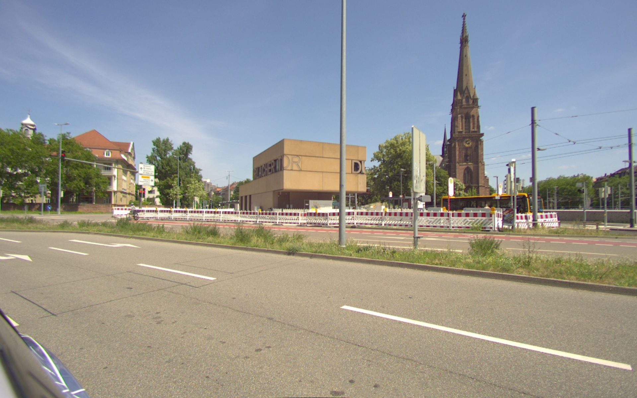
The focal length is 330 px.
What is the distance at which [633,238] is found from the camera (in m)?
14.9

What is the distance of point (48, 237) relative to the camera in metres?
15.6

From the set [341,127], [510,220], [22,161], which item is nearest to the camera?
[341,127]

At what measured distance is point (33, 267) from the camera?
809cm

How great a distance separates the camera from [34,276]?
23.4ft

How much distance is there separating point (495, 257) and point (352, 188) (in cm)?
2565

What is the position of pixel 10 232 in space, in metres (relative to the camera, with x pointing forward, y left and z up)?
(18.13, 16.63, -1.82)

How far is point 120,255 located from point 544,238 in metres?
16.7

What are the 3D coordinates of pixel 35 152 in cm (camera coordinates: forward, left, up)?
(7621, 6397, 1007)

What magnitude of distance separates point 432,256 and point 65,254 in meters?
10.8

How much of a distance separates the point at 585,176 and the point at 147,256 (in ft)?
100

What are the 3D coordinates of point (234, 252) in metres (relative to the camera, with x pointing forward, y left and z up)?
(10.29, 2.46, -1.65)

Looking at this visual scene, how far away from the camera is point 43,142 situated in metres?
79.9

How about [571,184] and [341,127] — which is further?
[571,184]

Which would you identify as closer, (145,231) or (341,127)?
(341,127)

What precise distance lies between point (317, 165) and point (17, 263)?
83.6 ft

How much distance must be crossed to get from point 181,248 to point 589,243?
50.9 feet

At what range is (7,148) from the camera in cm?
7412

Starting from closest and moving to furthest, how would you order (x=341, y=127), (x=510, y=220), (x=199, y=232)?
(x=341, y=127)
(x=199, y=232)
(x=510, y=220)

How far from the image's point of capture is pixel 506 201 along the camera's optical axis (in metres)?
37.3

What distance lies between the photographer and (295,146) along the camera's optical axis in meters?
31.6

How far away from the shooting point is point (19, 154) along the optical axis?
74.3 metres

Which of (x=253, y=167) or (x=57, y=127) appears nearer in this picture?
(x=253, y=167)
